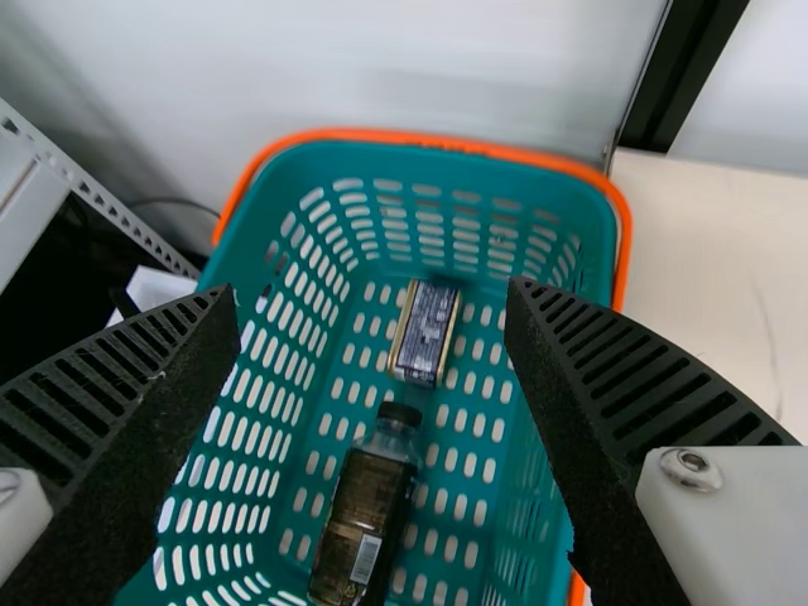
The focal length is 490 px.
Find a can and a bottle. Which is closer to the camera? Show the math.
Can: pixel (426, 331), depth ≈ 46.5 cm
Bottle: pixel (364, 523), depth ≈ 38.2 cm
Compare the depths: 38.2 < 46.5
Closer: bottle
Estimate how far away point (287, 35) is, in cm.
45.8
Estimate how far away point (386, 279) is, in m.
0.544
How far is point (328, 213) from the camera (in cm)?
46.2
